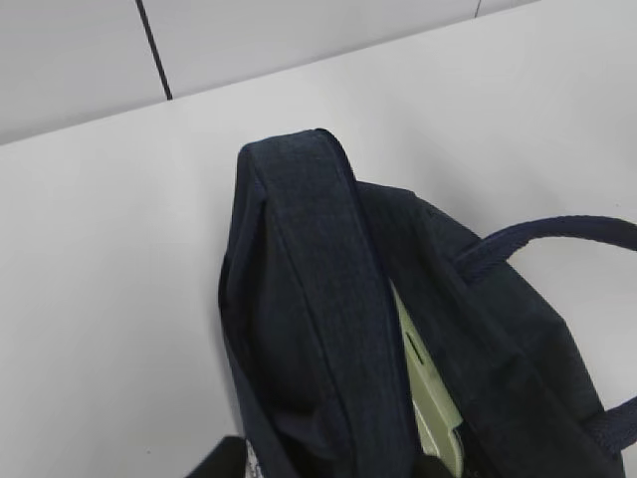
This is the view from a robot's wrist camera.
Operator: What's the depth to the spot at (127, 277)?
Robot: Its depth is about 399 millimeters.
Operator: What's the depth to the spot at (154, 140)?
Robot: Its depth is about 479 millimeters.
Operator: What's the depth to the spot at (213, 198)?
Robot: Its depth is about 445 millimeters.
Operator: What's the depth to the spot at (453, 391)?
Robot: Its depth is about 260 millimeters.
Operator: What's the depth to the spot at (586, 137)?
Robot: Its depth is about 509 millimeters.
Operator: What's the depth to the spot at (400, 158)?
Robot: Its depth is about 482 millimeters.
